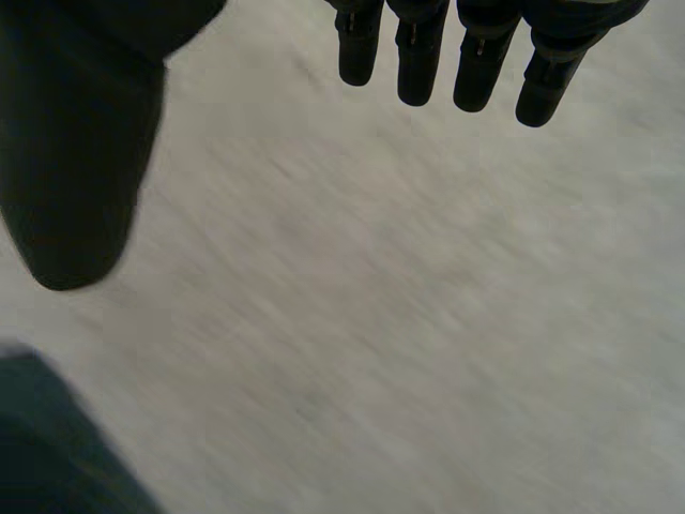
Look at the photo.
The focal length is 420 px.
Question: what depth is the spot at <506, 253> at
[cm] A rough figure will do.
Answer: 69 centimeters.

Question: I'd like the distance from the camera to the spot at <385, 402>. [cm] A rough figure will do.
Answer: 65 centimeters.

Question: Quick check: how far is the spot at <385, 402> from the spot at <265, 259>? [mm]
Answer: 287 millimeters.

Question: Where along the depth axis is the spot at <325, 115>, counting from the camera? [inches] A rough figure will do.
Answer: 25 inches.

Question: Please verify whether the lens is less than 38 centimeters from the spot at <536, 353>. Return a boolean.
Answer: False

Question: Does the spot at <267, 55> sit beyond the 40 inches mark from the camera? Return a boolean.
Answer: False

